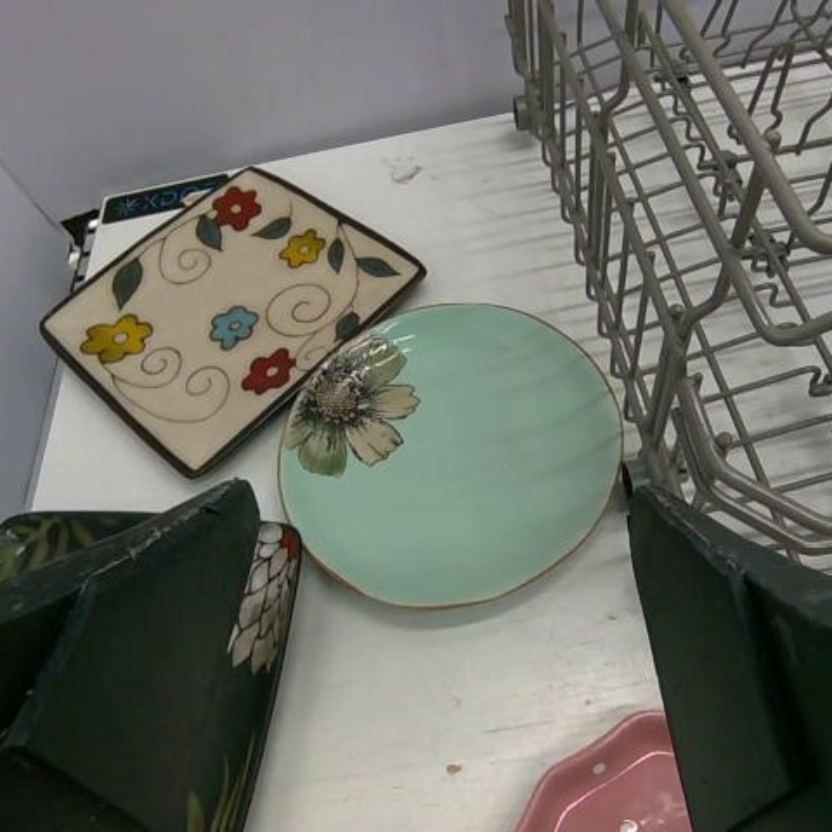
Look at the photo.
> Would cropping away the right half of the photo leave the part of the rack at <782, 302> in it?
No
> Which way, left or right, should you tell someone standing behind the camera and facing the same way to turn so the rack at <782, 302> is straight ahead?
Right
> If the arm reached for the image centre instead of the cream floral square plate at <196, 333>, which way would it be off from the cream floral square plate at <196, 333>, right or left?
Right
> Is the cream floral square plate at <196, 333> closer to the image's right edge than to its left edge?
No
